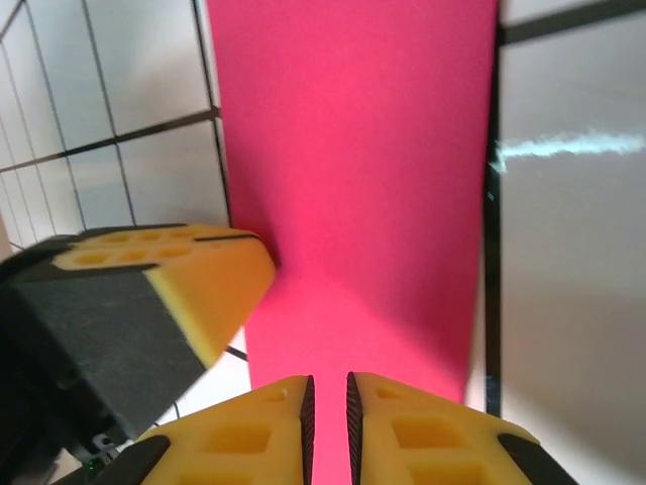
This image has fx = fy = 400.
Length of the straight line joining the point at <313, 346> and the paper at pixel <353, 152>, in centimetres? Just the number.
6.8
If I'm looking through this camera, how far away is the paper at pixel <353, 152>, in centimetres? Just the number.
10.5
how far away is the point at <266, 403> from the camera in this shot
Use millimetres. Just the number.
75
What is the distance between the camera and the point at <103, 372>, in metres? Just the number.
0.113
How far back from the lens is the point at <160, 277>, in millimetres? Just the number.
108
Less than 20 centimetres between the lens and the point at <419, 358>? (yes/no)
yes
